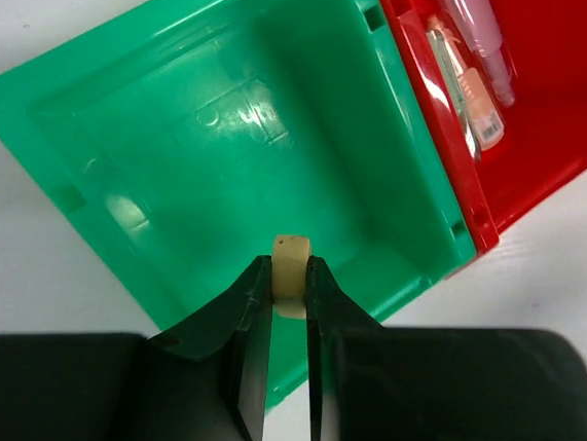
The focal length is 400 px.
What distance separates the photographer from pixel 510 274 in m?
0.282

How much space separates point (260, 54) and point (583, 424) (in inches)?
7.61

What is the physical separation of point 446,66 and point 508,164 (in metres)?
0.079

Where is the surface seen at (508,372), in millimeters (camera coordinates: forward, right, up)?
(31, 17, -12)

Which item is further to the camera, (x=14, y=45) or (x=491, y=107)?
(x=491, y=107)

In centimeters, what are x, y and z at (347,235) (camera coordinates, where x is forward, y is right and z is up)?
(23.0, 3.1, -0.9)

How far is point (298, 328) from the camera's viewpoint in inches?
8.05

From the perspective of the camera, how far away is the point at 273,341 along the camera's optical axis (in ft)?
0.661

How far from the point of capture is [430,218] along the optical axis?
160 mm

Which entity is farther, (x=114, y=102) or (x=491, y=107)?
(x=491, y=107)

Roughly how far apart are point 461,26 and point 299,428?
0.256 m

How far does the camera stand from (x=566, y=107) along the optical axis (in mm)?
212

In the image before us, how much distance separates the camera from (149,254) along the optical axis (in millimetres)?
196

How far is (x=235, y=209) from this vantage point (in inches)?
8.17

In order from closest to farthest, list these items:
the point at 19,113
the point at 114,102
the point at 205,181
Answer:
the point at 19,113 → the point at 114,102 → the point at 205,181

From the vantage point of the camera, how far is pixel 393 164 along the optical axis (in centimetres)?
16.0

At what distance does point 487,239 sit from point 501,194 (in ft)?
0.247

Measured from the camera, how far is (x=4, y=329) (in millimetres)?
190

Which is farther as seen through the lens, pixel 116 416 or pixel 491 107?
pixel 491 107

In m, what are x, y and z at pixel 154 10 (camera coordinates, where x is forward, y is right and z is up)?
(0.111, -0.038, 0.058)

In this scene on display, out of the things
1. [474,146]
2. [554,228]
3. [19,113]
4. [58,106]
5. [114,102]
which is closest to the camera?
[19,113]

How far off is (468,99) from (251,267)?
162 millimetres

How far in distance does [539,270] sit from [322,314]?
26.8 centimetres
